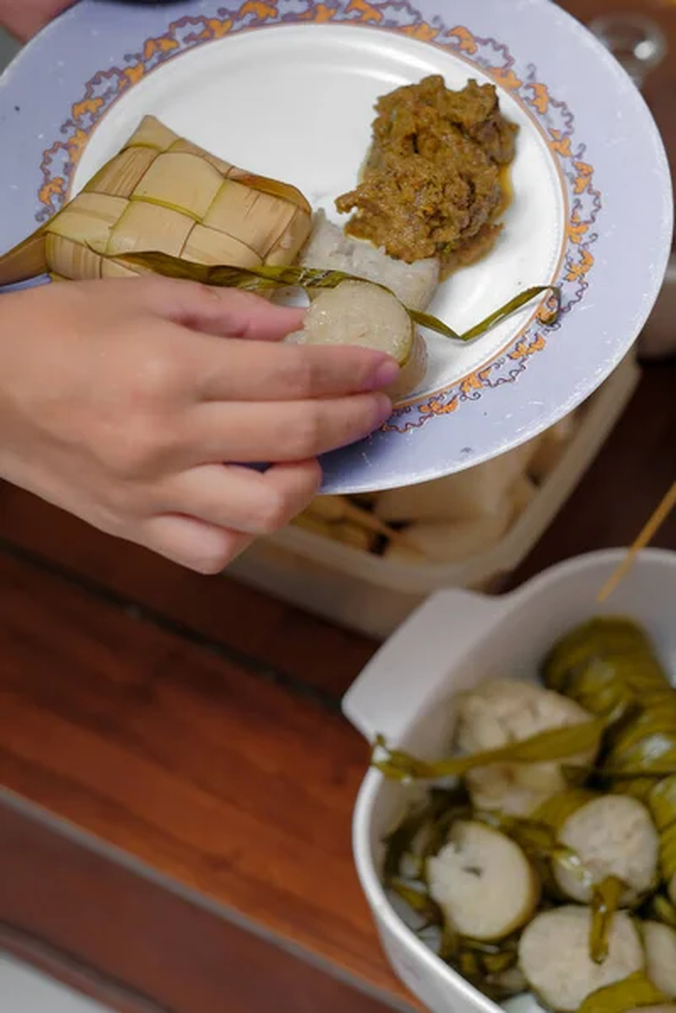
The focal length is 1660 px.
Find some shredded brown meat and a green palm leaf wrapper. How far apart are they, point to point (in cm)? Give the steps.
Shredded brown meat: at (435, 174), depth ≈ 59.0 cm
Green palm leaf wrapper: at (328, 282), depth ≈ 55.5 cm
Difference in the image plane ≈ 5.7 cm
Depth difference = 59.0 - 55.5 = 3.5 cm
Total distance = sqrt(difference in the image plane^2 + depth difference^2) = sqrt(5.7^2 + 3.5^2) = 6.7 cm
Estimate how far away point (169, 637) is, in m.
0.68
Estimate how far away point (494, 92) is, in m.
0.60
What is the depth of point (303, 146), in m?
0.62
